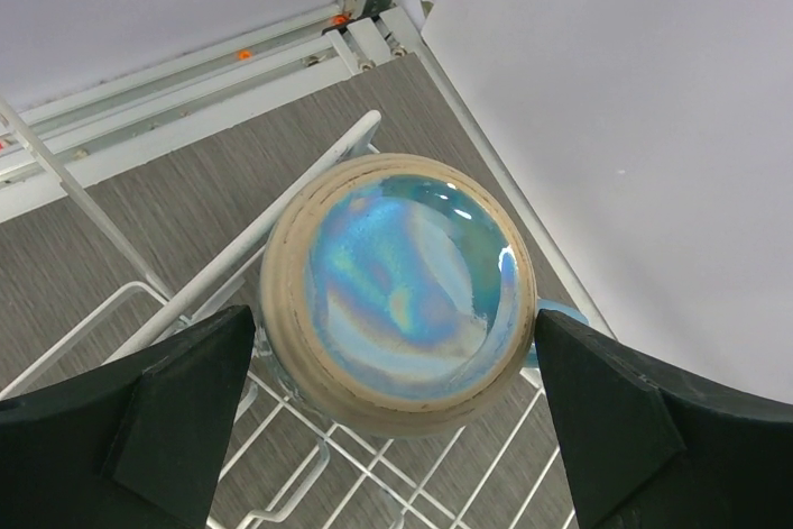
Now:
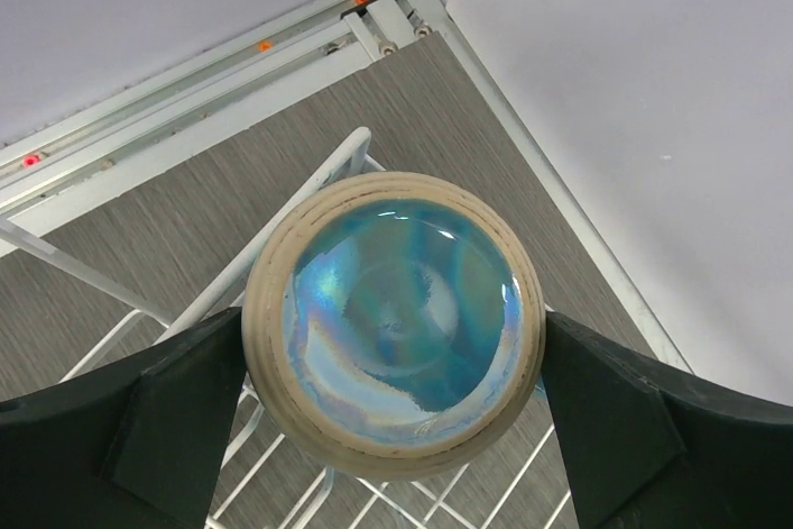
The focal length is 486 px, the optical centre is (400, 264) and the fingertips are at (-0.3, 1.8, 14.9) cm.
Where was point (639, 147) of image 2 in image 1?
[597, 164]
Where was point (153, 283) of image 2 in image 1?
[129, 273]
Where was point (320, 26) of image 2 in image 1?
[300, 40]
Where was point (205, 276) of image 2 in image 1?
[184, 269]
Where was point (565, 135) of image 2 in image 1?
[529, 153]
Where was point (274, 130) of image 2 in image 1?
[258, 131]
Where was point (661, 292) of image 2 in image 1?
[614, 300]
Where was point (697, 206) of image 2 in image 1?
[648, 217]
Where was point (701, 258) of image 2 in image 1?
[651, 266]
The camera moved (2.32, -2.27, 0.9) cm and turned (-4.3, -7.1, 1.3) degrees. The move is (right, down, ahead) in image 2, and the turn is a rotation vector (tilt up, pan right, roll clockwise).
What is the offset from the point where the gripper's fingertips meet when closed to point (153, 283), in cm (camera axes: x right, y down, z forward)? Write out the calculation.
Match in image 1: (129, 273)
Lens distortion: small
With the camera's turn undone = (129, 273) rotated by (4.3, 7.1, -1.3) degrees = (203, 242)
Disparity in x = 203 - 153 = 50 px
Pixels from centre = 203 - 400 = -197 px
Depth = (focal length * move right - pixels from centre * move ahead) / disparity = (486 * 2.32 - (-197) * 0.9) / 50 = (1127.52 - (-177.3)) / 50 = 1304.82 / 50 = 26.1 cm
Right of the camera = (x - centre x) * depth / focal length = (153 - 400) * 26.1 / 486 = -13.3 cm
Down from the camera = (y - centre y) * depth / focal length = (283 - 264) * 26.1 / 486 = 1.0 cm
Offset = (right, down, depth) - fingertips = (-13.3, 1.0, 26.1) - (-0.3, 1.8, 14.9) = (-13.0, -0.8, 11.2) cm
Between the fingers? no
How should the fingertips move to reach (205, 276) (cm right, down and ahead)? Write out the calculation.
Match in image 1: (184, 269)
Lens distortion: small
With the camera's turn undone = (184, 269) rotated by (4.3, 7.1, -1.3) degrees = (252, 237)
Disparity in x = 252 - 205 = 47 px
Pixels from centre = 252 - 400 = -148 px
Depth = (focal length * move right - pixels from centre * move ahead) / disparity = (486 * 2.32 - (-148) * 0.9) / 47 = (1127.52 - (-133.2)) / 47 = 1260.72 / 47 = 26.8 cm
Right of the camera = (x - centre x) * depth / focal length = (205 - 400) * 26.8 / 486 = -10.8 cm
Down from the camera = (y - centre y) * depth / focal length = (276 - 264) * 26.8 / 486 = 0.7 cm
Offset = (right, down, depth) - fingertips = (-10.8, 0.7, 26.8) - (-0.3, 1.8, 14.9) = (-10.5, -1.1, 11.9) cm
Between the fingers? no
